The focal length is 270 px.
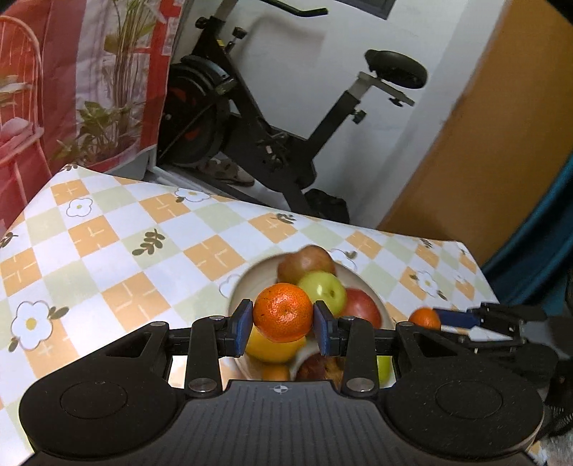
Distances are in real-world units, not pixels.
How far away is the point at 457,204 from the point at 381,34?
2.528 feet

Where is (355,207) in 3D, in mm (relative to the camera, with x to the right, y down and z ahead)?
(365, -174, 1274)

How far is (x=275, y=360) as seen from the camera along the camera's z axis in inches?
8.34

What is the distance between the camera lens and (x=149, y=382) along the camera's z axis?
5.8 centimetres

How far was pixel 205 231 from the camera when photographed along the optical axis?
0.333 metres

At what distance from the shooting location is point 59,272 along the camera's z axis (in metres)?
0.215

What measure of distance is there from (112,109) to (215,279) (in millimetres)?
722

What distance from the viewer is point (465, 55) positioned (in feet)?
1.843

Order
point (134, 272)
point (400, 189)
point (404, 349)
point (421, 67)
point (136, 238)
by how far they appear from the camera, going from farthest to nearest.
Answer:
point (400, 189)
point (421, 67)
point (136, 238)
point (134, 272)
point (404, 349)

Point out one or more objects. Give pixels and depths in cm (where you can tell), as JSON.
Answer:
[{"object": "green apple", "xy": [322, 292], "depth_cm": 22.2}, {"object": "fruit bowl", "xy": [247, 283], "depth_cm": 27.3}, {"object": "table", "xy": [118, 258], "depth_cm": 25.9}, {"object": "yellow fruit", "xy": [274, 348]}, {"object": "mandarin", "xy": [283, 313], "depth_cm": 14.4}, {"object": "exercise bike", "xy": [292, 153]}]

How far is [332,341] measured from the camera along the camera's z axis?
0.103 m

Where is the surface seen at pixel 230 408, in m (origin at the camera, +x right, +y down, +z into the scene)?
(-0.012, 0.038, 0.053)

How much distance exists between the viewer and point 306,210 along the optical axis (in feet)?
3.471

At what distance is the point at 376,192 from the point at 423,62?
612 millimetres

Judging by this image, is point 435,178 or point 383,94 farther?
point 383,94

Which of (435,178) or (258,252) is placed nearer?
(258,252)

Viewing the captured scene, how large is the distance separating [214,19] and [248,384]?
1063 mm

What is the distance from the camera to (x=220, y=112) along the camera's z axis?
2.965ft
